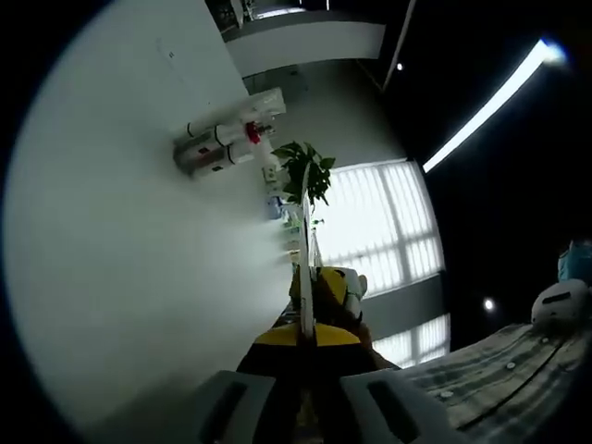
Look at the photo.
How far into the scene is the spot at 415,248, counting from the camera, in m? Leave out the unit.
2.344
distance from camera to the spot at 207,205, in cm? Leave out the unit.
33.6
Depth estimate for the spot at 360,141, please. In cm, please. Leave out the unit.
242.8
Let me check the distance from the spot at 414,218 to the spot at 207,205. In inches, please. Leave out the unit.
104.5
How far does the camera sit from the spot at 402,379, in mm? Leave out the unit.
49
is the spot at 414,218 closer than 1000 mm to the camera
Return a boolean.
False
